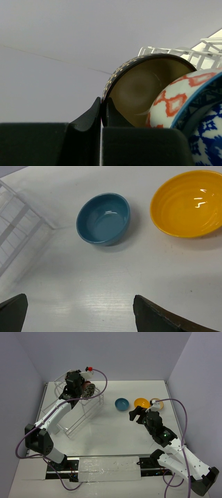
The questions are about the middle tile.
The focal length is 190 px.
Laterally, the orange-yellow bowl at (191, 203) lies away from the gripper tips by 0.20 m to the right.
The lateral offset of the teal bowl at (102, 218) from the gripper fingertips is 0.04 m to the right.
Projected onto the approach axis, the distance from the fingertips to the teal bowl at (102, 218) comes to 0.29 m.
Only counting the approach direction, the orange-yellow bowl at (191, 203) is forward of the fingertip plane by 0.24 m.
